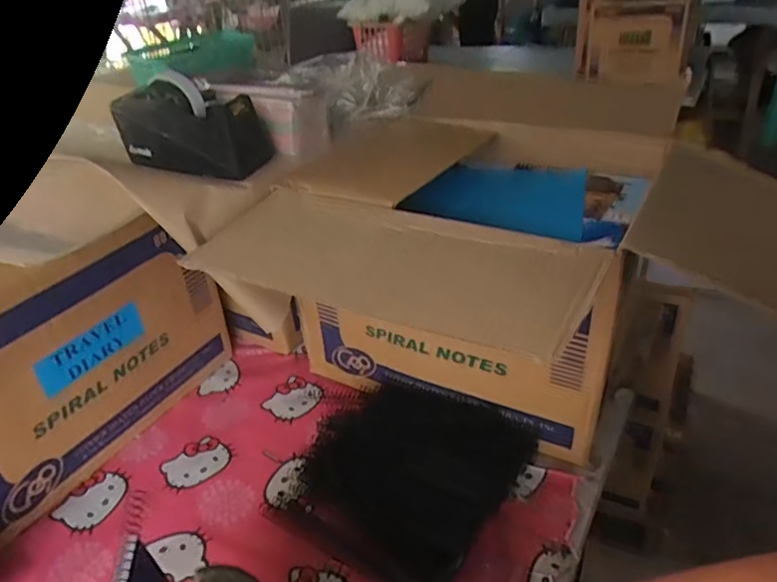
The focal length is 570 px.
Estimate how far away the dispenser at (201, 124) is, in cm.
75.3
